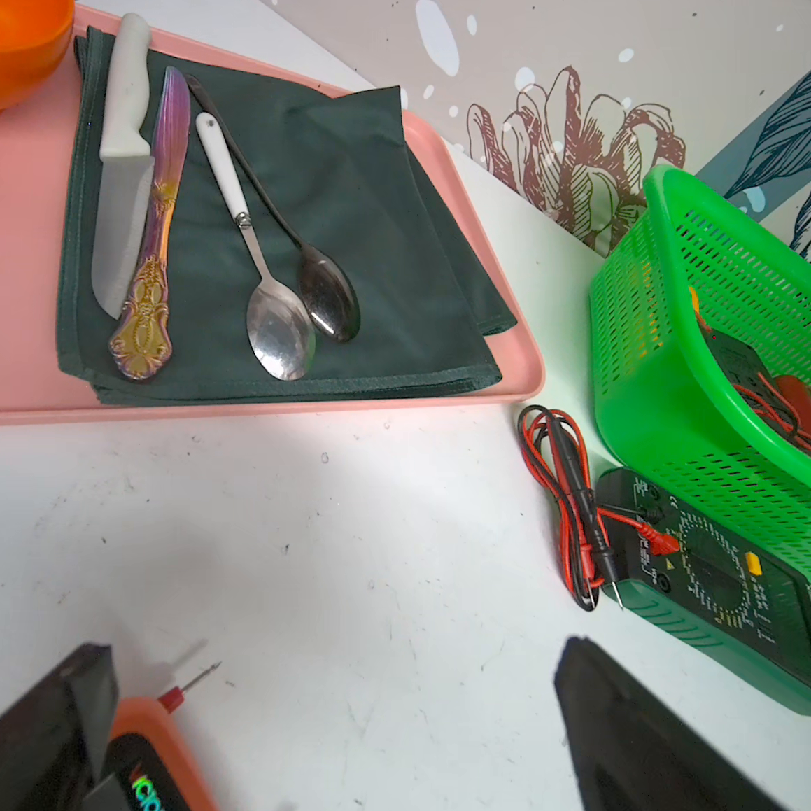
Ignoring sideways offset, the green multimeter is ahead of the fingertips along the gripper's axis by 13.4 cm.
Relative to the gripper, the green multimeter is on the right.
